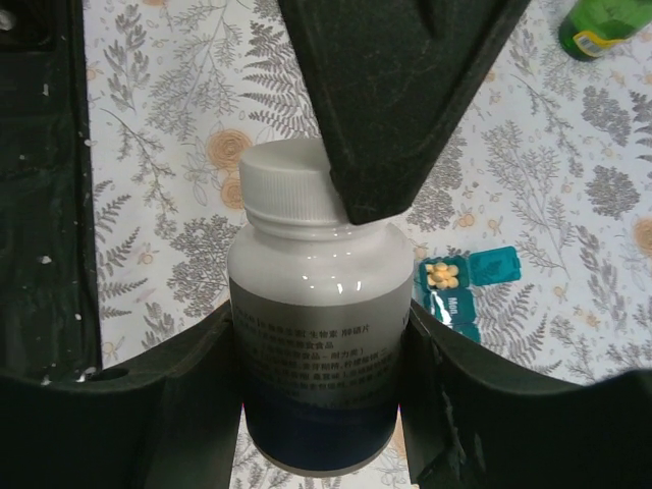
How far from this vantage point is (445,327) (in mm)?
107

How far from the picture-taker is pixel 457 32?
0.212 feet

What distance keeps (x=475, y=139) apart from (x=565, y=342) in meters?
0.211

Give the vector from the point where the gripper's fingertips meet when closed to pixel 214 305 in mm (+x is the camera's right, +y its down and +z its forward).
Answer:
(-88, 26, 172)

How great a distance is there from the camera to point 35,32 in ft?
1.132

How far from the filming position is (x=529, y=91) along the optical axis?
1.382 feet

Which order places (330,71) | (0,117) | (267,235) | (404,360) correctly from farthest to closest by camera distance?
(0,117), (404,360), (267,235), (330,71)

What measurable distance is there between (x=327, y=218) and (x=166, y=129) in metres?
0.310

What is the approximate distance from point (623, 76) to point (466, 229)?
0.926 ft

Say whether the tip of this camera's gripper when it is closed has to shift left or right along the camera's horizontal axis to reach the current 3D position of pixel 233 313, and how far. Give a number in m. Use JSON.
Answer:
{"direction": "left", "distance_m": 0.024}

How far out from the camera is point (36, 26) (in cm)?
34.6

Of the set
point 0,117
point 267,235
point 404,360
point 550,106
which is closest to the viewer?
point 267,235

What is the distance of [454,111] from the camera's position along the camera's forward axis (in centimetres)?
7.0

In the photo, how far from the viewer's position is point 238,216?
0.340 meters

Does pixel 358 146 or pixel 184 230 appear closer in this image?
pixel 358 146

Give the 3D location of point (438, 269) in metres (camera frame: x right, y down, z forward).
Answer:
(0.096, 0.018, 0.343)

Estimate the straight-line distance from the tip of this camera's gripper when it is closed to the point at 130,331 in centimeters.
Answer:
22.1

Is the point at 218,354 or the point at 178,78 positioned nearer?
the point at 218,354

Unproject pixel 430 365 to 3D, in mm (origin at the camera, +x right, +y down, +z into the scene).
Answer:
(25, 28, 94)

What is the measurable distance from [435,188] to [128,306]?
11.17 inches

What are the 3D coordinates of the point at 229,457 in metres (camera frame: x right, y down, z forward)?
(-0.027, 0.059, 0.113)

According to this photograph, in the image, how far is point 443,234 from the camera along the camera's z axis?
1.207ft

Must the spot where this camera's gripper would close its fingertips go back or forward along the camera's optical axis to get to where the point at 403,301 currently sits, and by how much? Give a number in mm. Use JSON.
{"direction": "back", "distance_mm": 48}

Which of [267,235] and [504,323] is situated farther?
[504,323]

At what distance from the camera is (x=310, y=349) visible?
0.094m

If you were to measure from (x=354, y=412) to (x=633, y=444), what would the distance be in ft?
0.236

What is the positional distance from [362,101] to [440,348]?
57 millimetres
